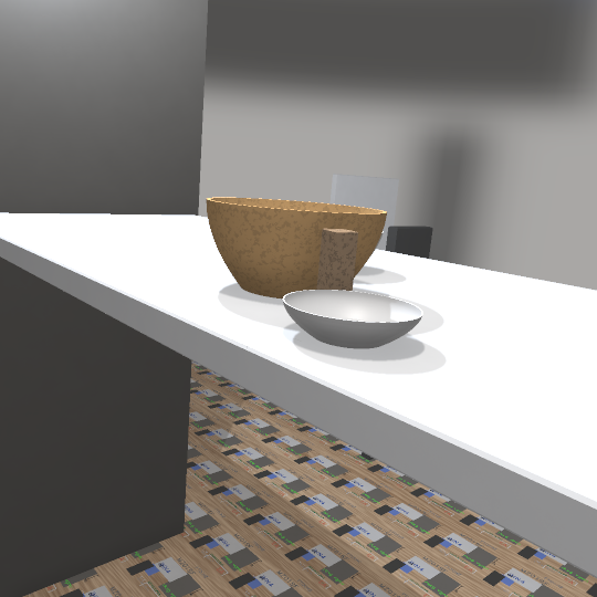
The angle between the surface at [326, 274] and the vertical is 0 deg.
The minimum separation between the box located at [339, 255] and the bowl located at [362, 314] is 0.007 m.
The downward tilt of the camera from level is 12 deg.
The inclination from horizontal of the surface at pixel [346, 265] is 90 deg.
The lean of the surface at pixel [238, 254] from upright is 27 deg.
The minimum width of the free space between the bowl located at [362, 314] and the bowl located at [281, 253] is 0.046 m.
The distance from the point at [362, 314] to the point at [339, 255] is 0.051 m.
